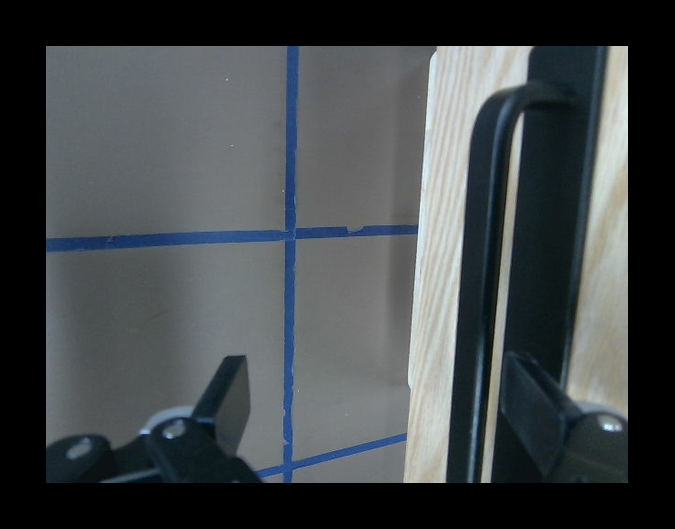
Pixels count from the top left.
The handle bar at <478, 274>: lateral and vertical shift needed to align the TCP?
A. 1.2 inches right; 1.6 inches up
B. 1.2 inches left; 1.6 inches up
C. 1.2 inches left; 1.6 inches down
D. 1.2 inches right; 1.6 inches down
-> A
